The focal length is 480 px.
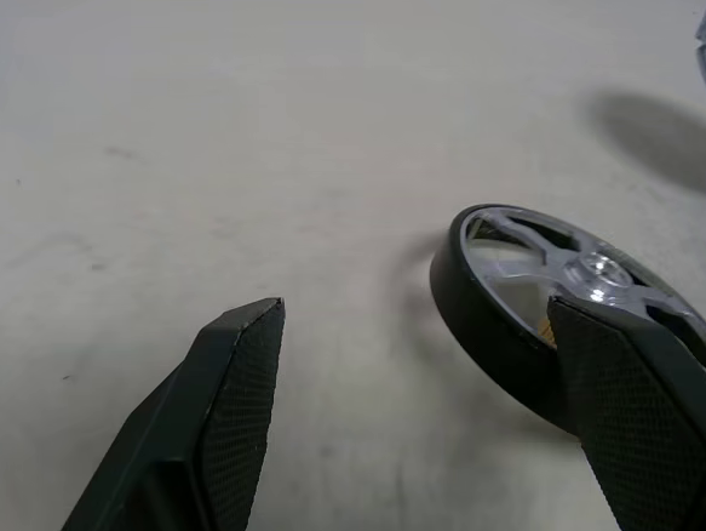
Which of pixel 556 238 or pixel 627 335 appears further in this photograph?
pixel 556 238

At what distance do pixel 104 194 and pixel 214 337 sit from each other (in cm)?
7.5

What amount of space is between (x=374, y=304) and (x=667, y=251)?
113 mm

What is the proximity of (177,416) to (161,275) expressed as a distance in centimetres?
6.1

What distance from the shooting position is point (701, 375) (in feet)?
0.211

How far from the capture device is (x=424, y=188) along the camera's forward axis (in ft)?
0.521

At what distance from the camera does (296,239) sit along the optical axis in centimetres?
13.4

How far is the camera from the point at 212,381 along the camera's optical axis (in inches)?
2.66

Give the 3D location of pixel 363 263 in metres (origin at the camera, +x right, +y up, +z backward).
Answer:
(0.003, 0.001, -0.133)

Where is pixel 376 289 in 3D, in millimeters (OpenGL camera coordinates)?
(6, -6, -127)

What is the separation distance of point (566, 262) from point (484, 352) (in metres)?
0.042

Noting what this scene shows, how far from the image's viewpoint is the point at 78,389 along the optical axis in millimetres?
90

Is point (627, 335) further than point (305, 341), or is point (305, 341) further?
point (305, 341)

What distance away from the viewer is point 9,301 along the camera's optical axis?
10.5 cm

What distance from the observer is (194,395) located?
0.065m

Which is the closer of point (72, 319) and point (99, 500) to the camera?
point (99, 500)

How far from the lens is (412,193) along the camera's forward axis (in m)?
0.156
